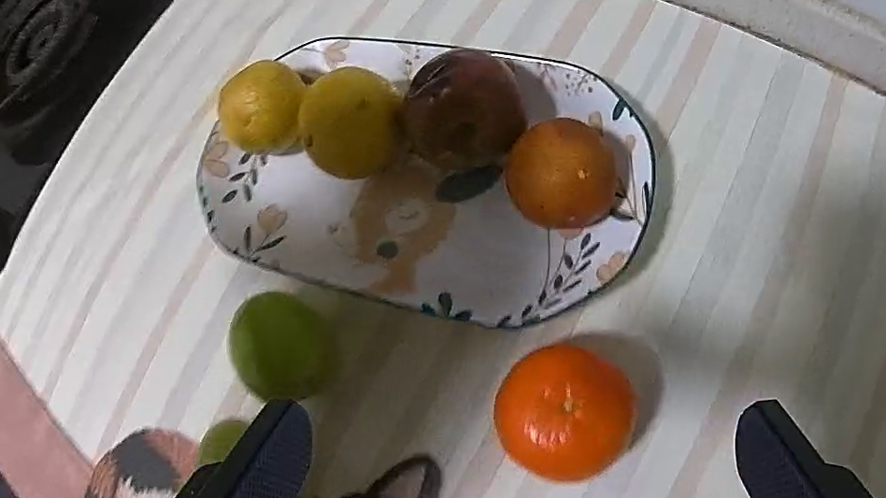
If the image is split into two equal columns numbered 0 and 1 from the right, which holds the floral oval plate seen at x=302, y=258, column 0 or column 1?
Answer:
column 1
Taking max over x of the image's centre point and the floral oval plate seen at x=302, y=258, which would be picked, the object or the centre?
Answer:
the centre
